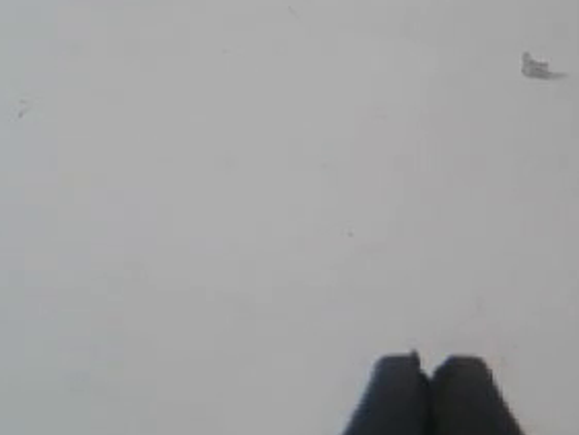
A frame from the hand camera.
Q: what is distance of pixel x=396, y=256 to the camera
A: Approximately 41.3 centimeters.
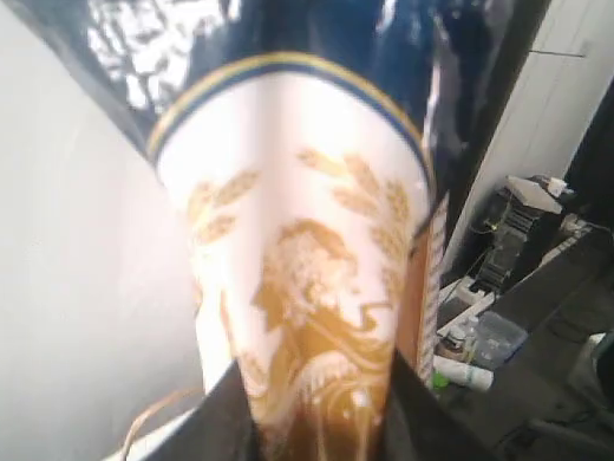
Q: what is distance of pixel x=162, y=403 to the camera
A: Approximately 82.9 centimeters.
